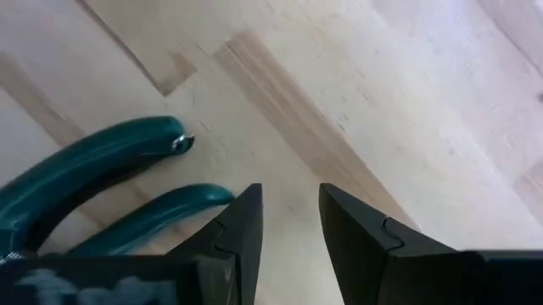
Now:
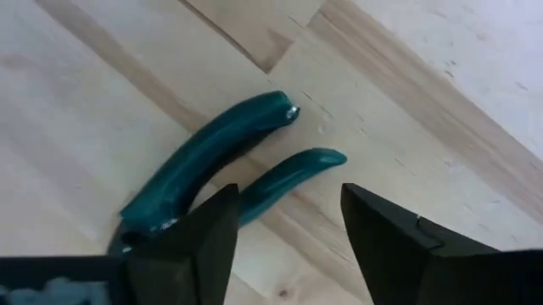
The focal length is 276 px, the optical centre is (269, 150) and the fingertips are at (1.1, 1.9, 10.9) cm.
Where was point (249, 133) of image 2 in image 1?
[134, 156]
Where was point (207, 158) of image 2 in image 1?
[76, 179]
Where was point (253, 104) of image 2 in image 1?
[142, 125]
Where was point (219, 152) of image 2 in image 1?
[94, 174]
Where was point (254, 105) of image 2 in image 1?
[144, 126]
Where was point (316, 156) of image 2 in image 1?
[203, 192]
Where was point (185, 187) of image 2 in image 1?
[37, 213]
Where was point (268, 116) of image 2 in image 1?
[158, 141]
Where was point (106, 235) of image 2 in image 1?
out of view
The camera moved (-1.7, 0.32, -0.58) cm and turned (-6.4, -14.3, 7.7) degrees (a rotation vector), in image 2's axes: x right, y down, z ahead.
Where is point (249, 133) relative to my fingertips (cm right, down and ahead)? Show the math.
Match in image 1: (134, 156)
Lens distortion: small
With the camera's turn undone = (134, 156) rotated by (6.4, 14.3, -7.7) degrees = (211, 138)
Shift in x = 211 - 249 = -38 px
Pixels from centre = 211 - 269 = -58 px
Depth = (focal length * move right - pixels from centre * move ahead) / shift = (276 * (-1.7) - (-58) * (-0.58)) / (-38) = (-469.2 - 33.64) / (-38) = -502.84 / (-38) = 13.2 cm
Right of the camera = (x - centre x) * depth / focal length = (249 - 269) * 13.2 / 276 = -1.0 cm
Down from the camera = (y - centre y) * depth / focal length = (133 - 150) * 13.2 / 276 = -0.8 cm
From the fingertips = (right, down, depth) - fingertips = (-1.0, -0.8, 13.2) - (1.1, 1.9, 10.9) = (-2.1, -2.7, 2.3) cm
Between the fingers? no
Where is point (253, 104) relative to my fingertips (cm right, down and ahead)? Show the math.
Match in image 1: (142, 125)
Lens distortion: small
With the camera's turn undone = (142, 125) rotated by (6.4, 14.3, -7.7) degrees = (213, 108)
Shift in x = 213 - 253 = -40 px
Pixels from centre = 213 - 269 = -56 px
Depth = (focal length * move right - pixels from centre * move ahead) / shift = (276 * (-1.7) - (-56) * (-0.58)) / (-40) = (-469.2 - 32.48) / (-40) = -501.68 / (-40) = 12.5 cm
Right of the camera = (x - centre x) * depth / focal length = (253 - 269) * 12.5 / 276 = -0.7 cm
Down from the camera = (y - centre y) * depth / focal length = (104 - 150) * 12.5 / 276 = -2.1 cm
From the fingertips = (right, down, depth) - fingertips = (-0.7, -2.1, 12.5) - (1.1, 1.9, 10.9) = (-1.8, -4.0, 1.6) cm
Between the fingers? no
